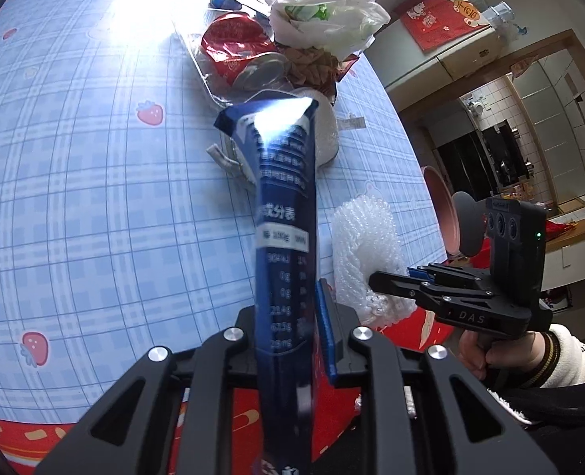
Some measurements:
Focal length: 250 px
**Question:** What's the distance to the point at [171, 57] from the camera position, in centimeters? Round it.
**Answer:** Roughly 19 cm from the viewpoint.

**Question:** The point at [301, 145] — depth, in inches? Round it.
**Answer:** Depth: 3 in.

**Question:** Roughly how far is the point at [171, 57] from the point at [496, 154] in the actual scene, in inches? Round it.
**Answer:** The distance is about 156 in.

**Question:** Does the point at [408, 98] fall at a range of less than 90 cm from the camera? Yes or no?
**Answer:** No.

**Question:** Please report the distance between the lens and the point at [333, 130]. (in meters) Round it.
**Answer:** The point at [333, 130] sits about 0.26 m away.

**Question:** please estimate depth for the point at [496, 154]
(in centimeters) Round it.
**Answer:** Close to 248 cm.

